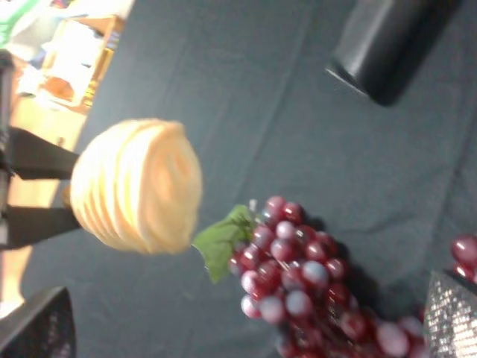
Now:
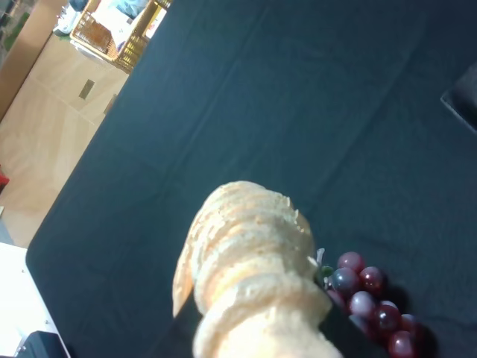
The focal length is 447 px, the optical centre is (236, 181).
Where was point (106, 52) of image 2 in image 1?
[68, 101]
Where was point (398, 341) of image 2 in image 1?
[312, 248]
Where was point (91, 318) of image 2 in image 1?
[81, 318]
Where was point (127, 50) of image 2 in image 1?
[87, 94]
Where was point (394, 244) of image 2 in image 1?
[308, 185]
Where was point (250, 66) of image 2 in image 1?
[186, 78]
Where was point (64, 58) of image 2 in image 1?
[32, 121]
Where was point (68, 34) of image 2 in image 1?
[32, 93]
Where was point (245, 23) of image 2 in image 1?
[178, 45]
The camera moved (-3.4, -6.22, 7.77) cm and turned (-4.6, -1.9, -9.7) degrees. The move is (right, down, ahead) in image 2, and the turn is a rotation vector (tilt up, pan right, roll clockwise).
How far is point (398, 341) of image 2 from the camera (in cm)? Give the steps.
Same point in image 1: (312, 248)
Lens distortion: small
With the camera's turn undone = (312, 248) rotated by (4.6, 1.9, 9.7) degrees = (317, 225)
Parallax in y = 225 - 341 = -116 px
Pixels from centre = 225 - 181 = 44 px
Depth = (focal length × move down - pixels from centre × move ahead) / parallax = (447 × (-6.22) - 44 × 7.77) / (-116) = (-2780.34 - 341.88) / (-116) = -3122.22 / (-116) = 26.9 cm
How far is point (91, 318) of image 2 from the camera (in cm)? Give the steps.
Same point in image 1: (81, 318)
Lens distortion: small
With the camera's turn undone = (81, 318) rotated by (4.6, 1.9, 9.7) degrees = (83, 253)
Parallax in y = 253 - 318 = -65 px
Pixels from centre = 253 - 181 = 72 px
Depth = (focal length × move down - pixels from centre × move ahead) / parallax = (447 × (-6.22) - 72 × 7.77) / (-65) = (-2780.34 - 559.44) / (-65) = -3339.78 / (-65) = 51.4 cm
